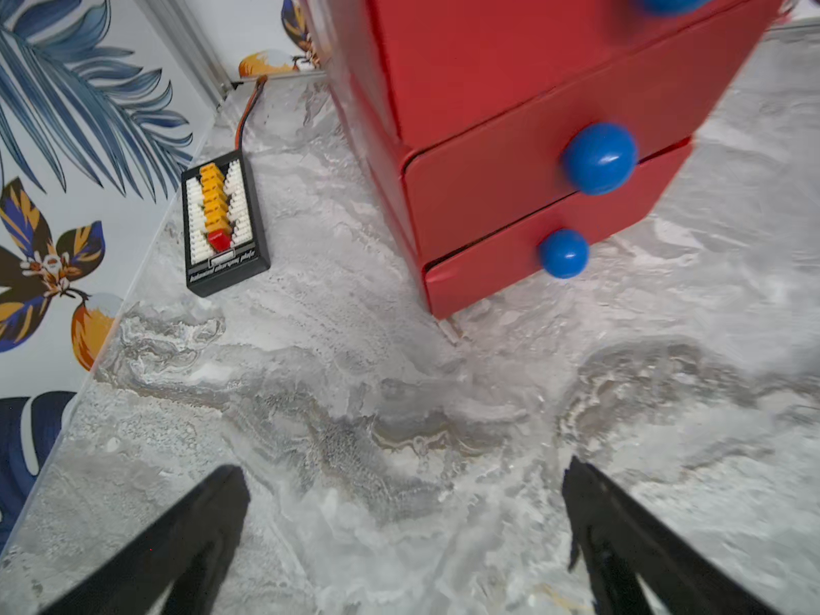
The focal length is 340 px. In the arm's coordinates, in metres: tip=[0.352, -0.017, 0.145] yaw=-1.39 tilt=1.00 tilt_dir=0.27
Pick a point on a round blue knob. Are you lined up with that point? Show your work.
Round blue knob: pixel (599, 158)
Going straight down, the gripper lands at: (437, 497)
Offset right in the picture ≈ 0.087 m
Offset up in the picture ≈ 0.124 m
Picture right, in the arm's axes = (cos(yaw), sin(yaw)) = (cos(-1.39), sin(-1.39)) = (0.180, -0.984)
Picture up, in the arm's axes = (-sin(yaw), cos(yaw)) = (0.984, 0.180)
Move = offset right × picture right + offset up × picture up = 0.087 × (0.180, -0.984) + 0.124 × (0.984, 0.180) = (0.138, -0.063) m
Target = tip + move = (0.352, -0.017) + (0.138, -0.063) = (0.490, -0.080) m
Length of the move = √(0.138² + (-0.063)²) = 0.152 m
Lined up (within 0.02 m)? 0.152 ≥ 0.02, so no
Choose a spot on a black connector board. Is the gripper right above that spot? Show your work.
Black connector board: pixel (224, 221)
Going straight down, the gripper lands at: (437, 497)
Offset right in the picture ≈ -0.186 m
Offset up in the picture ≈ 0.209 m
Picture right, in the arm's axes = (cos(yaw), sin(yaw)) = (cos(-1.39), sin(-1.39)) = (0.180, -0.984)
Picture up, in the arm's axes = (-sin(yaw), cos(yaw)) = (0.984, 0.180)
Move = offset right × picture right + offset up × picture up = -0.186 × (0.180, -0.984) + 0.209 × (0.984, 0.180) = (0.172, 0.221) m
Target = tip + move = (0.352, -0.017) + (0.172, 0.221) = (0.524, 0.204) m
Length of the move = √(0.172² + 0.221²) = 0.280 m
Lined up (within 0.02 m)? 0.280 ≥ 0.02, so no
